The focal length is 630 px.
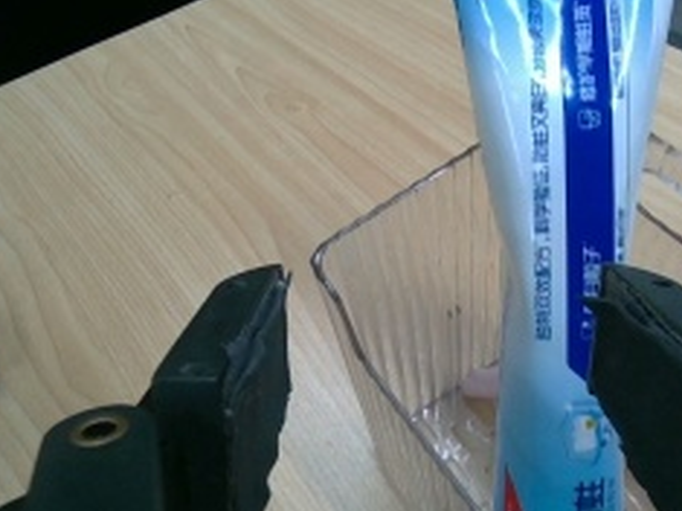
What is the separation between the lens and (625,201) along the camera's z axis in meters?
0.139

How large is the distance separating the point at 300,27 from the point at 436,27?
0.308ft

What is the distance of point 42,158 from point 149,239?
109 mm

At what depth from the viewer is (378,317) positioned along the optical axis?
0.187 metres

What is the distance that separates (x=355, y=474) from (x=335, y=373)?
43 mm

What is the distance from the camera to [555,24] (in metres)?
0.139

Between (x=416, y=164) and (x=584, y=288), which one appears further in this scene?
(x=416, y=164)

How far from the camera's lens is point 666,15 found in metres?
0.141

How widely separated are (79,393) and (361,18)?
0.997ft

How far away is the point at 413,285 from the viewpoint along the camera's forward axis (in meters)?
0.186

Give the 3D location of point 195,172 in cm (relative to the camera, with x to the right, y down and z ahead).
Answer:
(-7.8, -4.5, 35.3)

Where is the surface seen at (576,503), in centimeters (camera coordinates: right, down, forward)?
(5.7, 6.1, 14.8)

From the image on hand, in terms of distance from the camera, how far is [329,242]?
0.520 feet

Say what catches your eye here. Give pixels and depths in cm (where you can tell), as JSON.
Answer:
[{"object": "toothpaste tube", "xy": [564, 143], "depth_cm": 13.9}, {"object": "clear bin", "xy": [410, 306]}]

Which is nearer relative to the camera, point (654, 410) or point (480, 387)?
point (654, 410)

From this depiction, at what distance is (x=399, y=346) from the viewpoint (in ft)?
0.668

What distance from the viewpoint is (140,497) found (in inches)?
2.22

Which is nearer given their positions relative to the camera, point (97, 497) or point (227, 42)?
point (97, 497)
